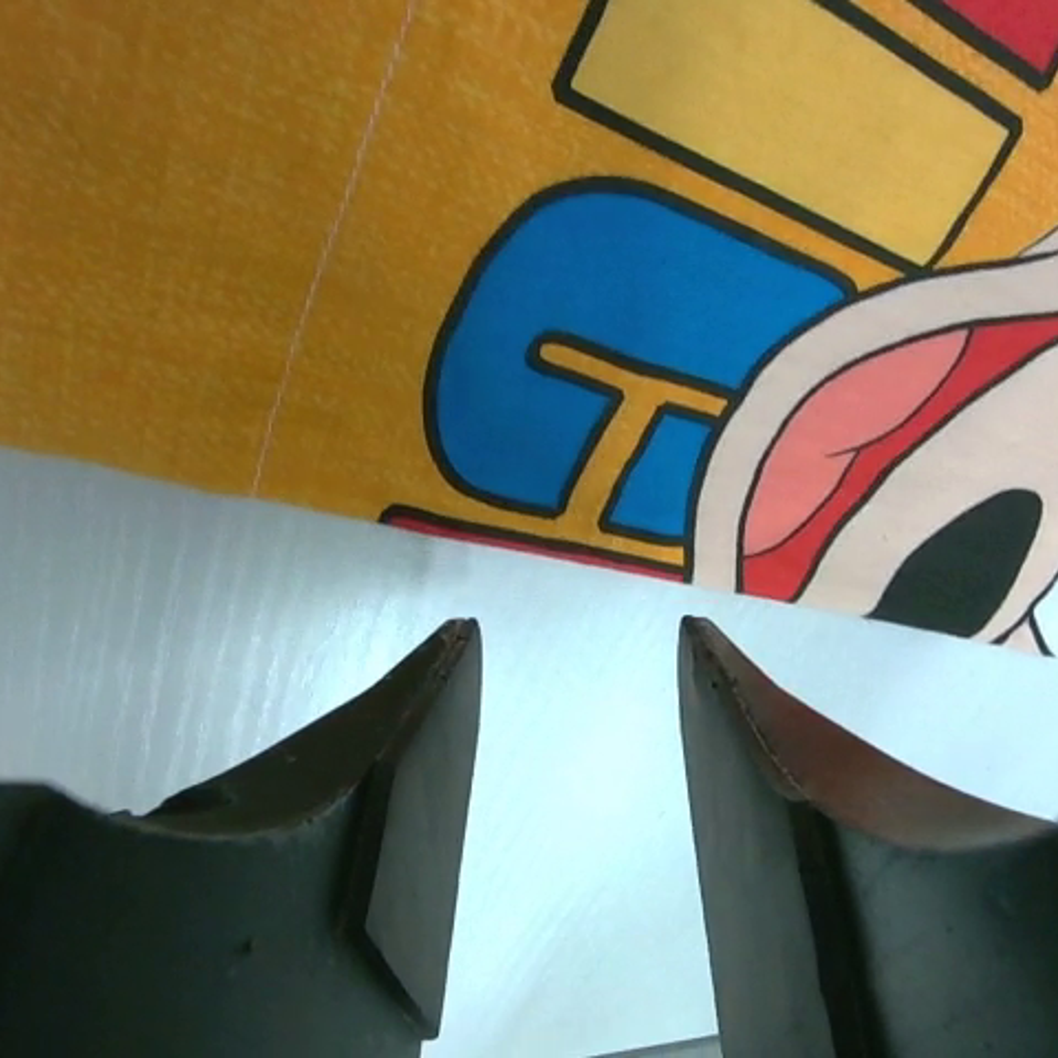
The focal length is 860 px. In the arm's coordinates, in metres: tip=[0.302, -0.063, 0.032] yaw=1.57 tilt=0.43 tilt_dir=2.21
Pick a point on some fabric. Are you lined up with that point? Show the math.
Fabric: at (821, 303)
Spot straight below the gripper: (543, 578)
Error right in the picture ≈ 0.049 m
Error up in the picture ≈ 0.048 m
Picture right, in the arm's axes = (cos(yaw), sin(yaw)) = (cos(1.57), sin(1.57)) = (0.001, 1.000)
Picture up, in the arm's axes = (-sin(yaw), cos(yaw)) = (-1.000, 0.001)
Move = error right × picture right + error up × picture up = 0.049 × (0.001, 1.000) + 0.048 × (-1.000, 0.001) = (-0.048, 0.049) m
Goal = tip + move = (0.302, -0.063) + (-0.048, 0.049) = (0.254, -0.014) m
Length of the move = √((-0.048)² + 0.049²) = 0.069 m
Lined up (within 0.02 m)? 0.069 ≥ 0.02, so no
